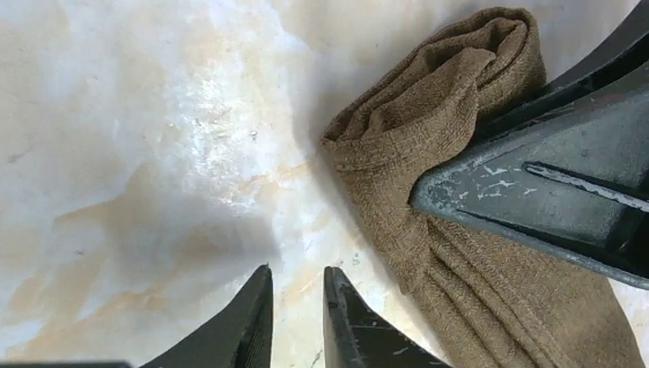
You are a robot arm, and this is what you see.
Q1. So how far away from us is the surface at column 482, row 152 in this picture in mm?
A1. 156 mm

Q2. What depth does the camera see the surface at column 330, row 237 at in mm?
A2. 171 mm

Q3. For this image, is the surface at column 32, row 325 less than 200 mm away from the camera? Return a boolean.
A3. true

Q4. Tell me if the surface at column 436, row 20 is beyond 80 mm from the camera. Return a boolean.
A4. true

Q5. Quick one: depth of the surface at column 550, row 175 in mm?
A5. 157 mm

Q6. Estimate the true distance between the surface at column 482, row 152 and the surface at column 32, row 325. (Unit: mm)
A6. 135 mm

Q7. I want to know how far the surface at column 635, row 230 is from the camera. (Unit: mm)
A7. 167 mm

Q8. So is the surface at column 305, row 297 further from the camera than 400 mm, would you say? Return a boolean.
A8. false

